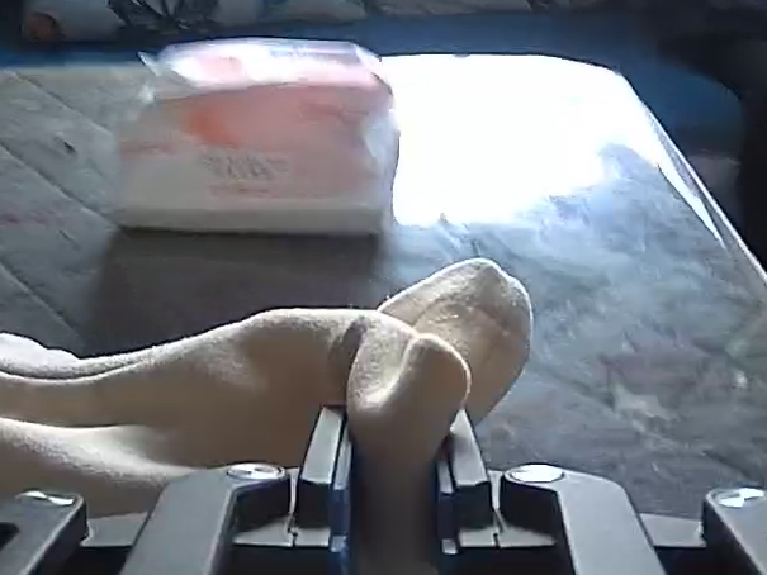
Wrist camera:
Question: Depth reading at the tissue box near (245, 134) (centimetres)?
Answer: 39.1

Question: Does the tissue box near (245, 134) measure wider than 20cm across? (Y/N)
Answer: N.

